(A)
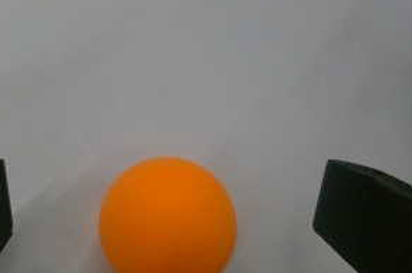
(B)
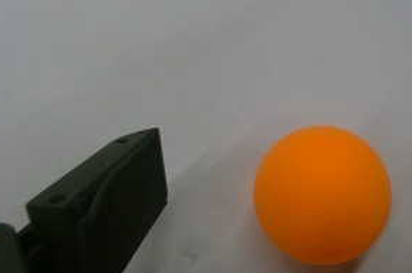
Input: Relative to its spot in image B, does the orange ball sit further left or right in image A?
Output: Left.
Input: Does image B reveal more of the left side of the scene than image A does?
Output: Yes.
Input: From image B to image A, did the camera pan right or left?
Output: Right.
